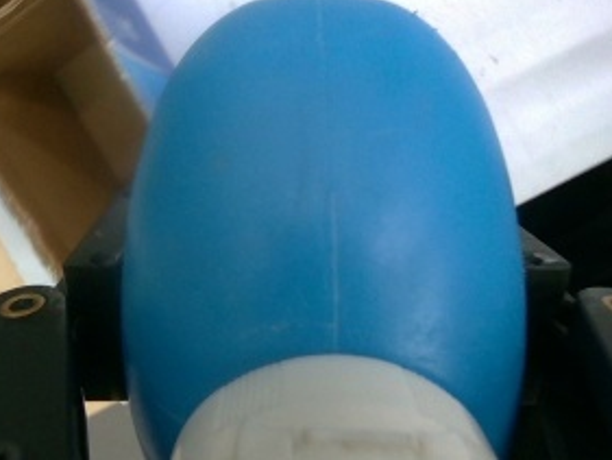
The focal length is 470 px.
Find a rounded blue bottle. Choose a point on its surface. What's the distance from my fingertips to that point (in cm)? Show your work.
Where the fingertips would meet: pixel (286, 230), depth ≈ 11.4 cm
Rounded blue bottle: pixel (325, 230), depth ≈ 6.4 cm
Forward = object depth - fingertip depth = 6.4 - 11.4 = -5.0 cm
Right of the fingertips ≈ 0.1 cm
Down from the fingertips ≈ -0.3 cm
Straight-line distance = √(forward² + right² + down²) = √((-5.0)² + 0.1² + (-0.3)²) = 5.0 cm
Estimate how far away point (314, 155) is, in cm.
6.7
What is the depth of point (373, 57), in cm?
7.5
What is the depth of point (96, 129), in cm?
41.1
